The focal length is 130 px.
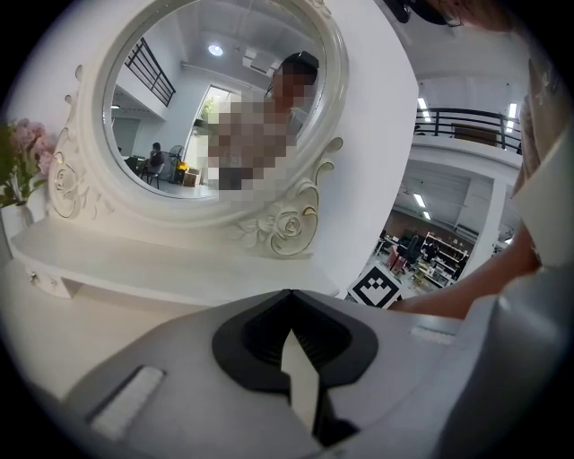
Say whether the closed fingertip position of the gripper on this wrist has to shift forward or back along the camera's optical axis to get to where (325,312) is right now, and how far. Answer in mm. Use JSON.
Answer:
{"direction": "back", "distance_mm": 39}

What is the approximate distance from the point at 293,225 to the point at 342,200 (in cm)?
21.7

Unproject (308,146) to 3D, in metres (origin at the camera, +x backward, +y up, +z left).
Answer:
(-0.242, 0.158, -0.038)

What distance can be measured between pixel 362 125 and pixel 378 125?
11.2 cm

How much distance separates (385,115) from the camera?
360mm

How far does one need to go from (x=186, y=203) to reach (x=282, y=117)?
23.8cm

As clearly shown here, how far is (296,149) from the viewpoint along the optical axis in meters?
0.240

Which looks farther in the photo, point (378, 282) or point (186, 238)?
point (186, 238)

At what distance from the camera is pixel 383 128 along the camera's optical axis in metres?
0.382

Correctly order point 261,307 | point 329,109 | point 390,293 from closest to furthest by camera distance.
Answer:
1. point 261,307
2. point 390,293
3. point 329,109

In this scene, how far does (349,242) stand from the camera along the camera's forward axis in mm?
534

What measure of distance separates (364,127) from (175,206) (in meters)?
0.533

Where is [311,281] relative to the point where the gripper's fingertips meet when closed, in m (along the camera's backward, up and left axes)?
(-0.200, -0.077, -0.048)

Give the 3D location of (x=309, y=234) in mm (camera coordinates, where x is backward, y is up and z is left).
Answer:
(-338, -19, -54)

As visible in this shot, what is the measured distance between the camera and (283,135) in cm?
23.4

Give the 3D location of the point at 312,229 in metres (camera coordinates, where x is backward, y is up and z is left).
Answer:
(-0.334, -0.006, -0.060)

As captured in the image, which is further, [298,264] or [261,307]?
[298,264]

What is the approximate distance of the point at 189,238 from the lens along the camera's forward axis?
0.230 meters

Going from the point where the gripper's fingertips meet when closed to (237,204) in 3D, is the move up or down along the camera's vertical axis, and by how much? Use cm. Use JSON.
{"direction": "up", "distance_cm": 9.3}

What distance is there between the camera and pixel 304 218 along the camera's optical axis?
31.6cm

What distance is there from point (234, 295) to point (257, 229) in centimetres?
13.6

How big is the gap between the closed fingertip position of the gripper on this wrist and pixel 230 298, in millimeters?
141

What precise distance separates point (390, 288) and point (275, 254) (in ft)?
0.799

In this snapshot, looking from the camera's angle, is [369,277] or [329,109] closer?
[369,277]

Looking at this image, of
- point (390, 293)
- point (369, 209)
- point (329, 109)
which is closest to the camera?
point (390, 293)

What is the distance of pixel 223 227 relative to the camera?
9.72 inches

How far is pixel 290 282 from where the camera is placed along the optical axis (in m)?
0.280
